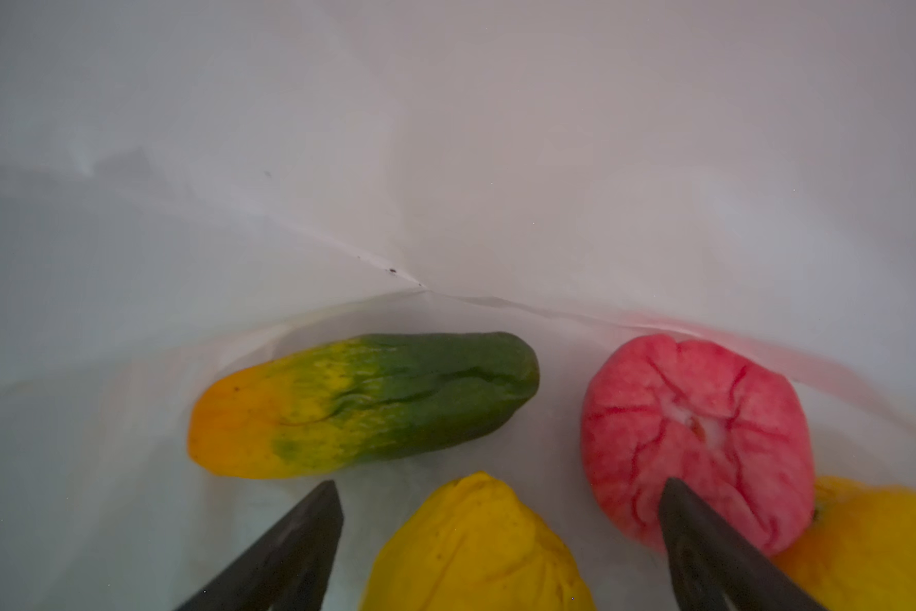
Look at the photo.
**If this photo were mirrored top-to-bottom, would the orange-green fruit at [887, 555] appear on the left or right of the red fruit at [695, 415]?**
Right

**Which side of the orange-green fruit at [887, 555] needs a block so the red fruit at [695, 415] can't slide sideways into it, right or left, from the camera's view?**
Left

